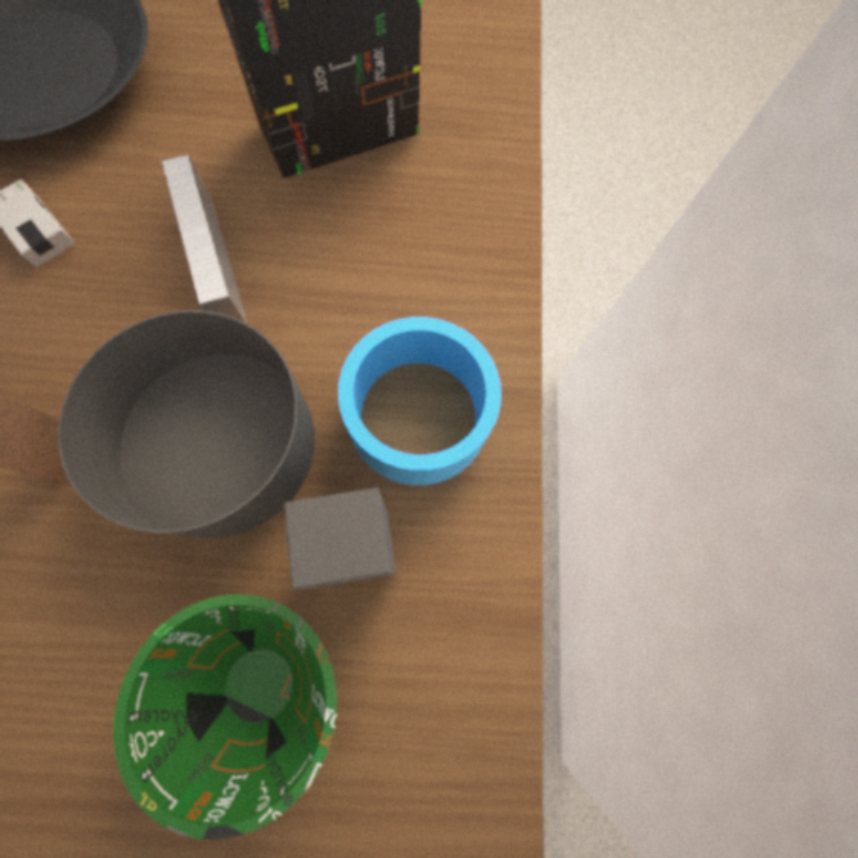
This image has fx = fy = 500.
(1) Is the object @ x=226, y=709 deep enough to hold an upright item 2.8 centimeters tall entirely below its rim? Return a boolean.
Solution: True
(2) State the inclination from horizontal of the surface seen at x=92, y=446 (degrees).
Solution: 89
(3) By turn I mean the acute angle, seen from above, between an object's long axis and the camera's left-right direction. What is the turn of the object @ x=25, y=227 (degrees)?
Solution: 49
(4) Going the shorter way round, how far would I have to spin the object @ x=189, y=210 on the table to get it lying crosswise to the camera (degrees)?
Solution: 70
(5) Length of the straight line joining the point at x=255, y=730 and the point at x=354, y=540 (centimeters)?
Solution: 14.6
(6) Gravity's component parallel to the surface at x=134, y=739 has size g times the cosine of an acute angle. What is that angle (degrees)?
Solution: 18
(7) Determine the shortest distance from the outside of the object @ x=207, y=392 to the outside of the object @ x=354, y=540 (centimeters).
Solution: 2.4
